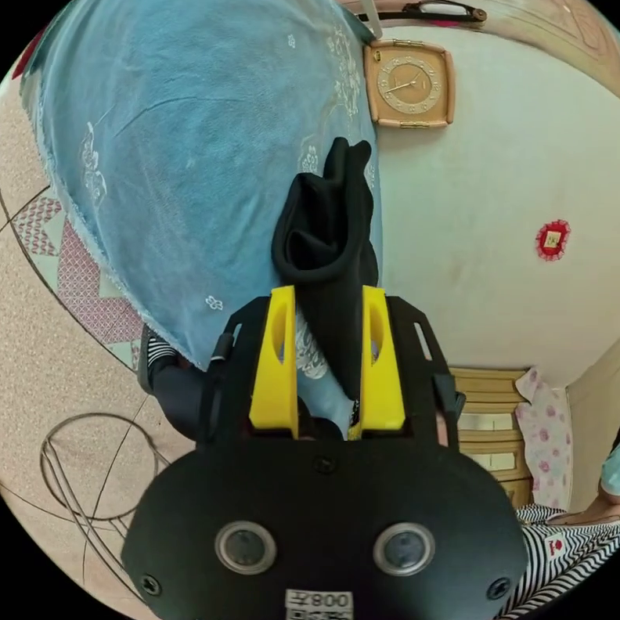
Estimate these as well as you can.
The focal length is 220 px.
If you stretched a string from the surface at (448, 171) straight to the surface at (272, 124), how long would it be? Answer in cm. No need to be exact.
Just about 104 cm.
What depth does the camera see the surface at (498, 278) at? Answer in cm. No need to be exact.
Looks like 107 cm.
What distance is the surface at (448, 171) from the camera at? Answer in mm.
Maybe 785 mm.
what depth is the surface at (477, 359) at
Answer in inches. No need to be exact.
Depth: 68 in.
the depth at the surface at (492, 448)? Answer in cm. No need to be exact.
About 127 cm.
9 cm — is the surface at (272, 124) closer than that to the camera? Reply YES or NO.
NO
